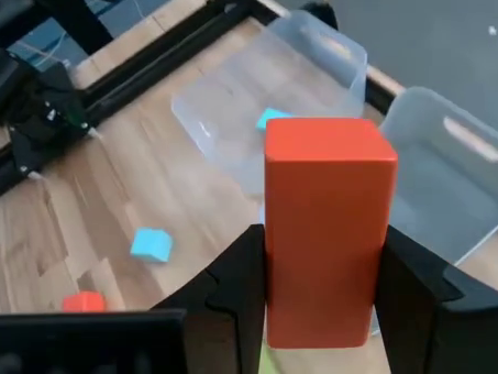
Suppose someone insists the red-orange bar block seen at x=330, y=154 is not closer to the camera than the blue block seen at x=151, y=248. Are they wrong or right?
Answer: wrong
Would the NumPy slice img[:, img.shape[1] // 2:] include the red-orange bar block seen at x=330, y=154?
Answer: yes
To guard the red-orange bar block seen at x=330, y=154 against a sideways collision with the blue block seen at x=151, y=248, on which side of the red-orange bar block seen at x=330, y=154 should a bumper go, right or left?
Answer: left
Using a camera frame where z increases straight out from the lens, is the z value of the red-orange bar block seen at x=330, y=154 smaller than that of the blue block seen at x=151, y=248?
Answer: yes
